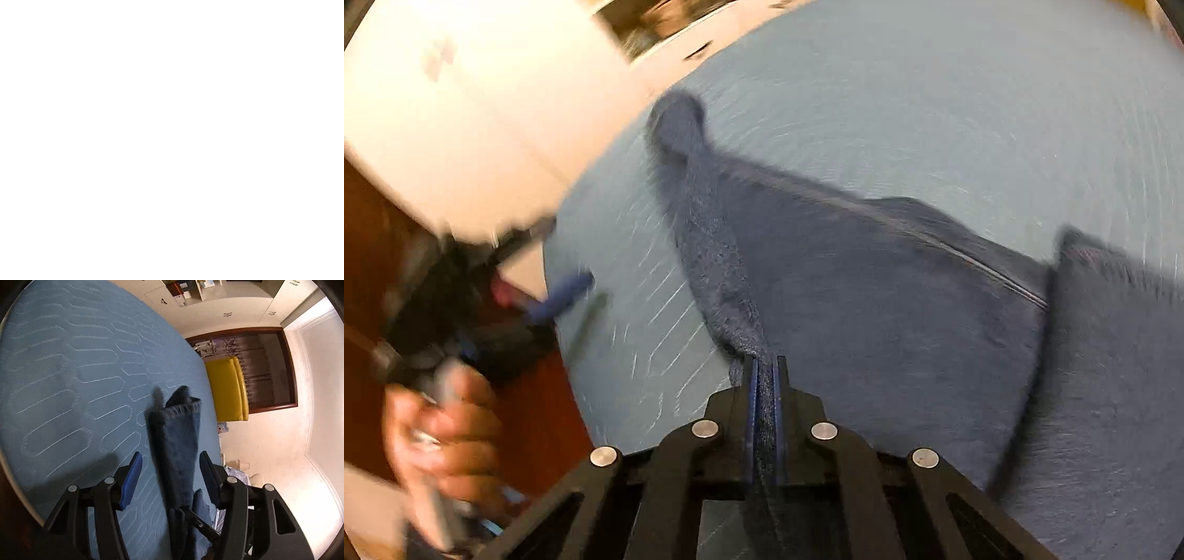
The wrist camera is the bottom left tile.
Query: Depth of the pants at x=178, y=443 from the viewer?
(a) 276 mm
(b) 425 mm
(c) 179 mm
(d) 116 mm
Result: c
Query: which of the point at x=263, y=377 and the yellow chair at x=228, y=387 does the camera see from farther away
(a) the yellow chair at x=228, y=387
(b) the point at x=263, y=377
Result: b
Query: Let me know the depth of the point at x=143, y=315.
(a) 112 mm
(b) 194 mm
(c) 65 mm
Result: b
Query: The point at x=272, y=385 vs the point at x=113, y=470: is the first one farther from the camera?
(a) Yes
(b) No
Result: a
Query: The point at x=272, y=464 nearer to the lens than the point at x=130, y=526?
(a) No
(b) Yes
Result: a
